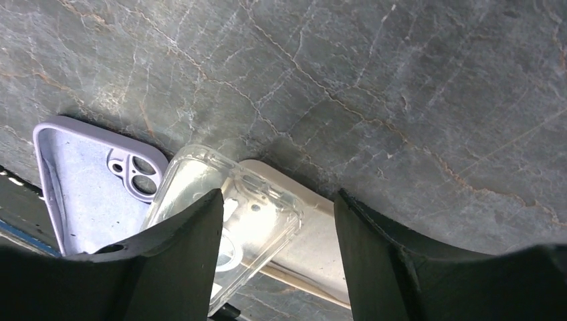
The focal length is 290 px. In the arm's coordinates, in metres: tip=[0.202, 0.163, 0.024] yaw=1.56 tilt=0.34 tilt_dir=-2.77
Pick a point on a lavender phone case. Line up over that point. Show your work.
Lavender phone case: at (97, 203)
Where the gripper would land: (280, 185)
Gap right in the picture ≈ -0.129 m
Gap up in the picture ≈ -0.035 m
Picture right, in the arm's axes = (cos(yaw), sin(yaw)) = (cos(1.56), sin(1.56)) = (0.011, 1.000)
Picture up, in the arm's axes = (-sin(yaw), cos(yaw)) = (-1.000, 0.011)
Move = gap right * picture right + gap up * picture up = -0.129 * (0.011, 1.000) + (-0.035) * (-1.000, 0.011) = (0.034, -0.129) m
Target = tip + move = (0.202, 0.163) + (0.034, -0.129) = (0.236, 0.034) m
Distance to move = sqrt(0.034^2 + (-0.129)^2) = 0.133 m
Lined up already (within 0.02 m)? 0.133 >= 0.02, so no
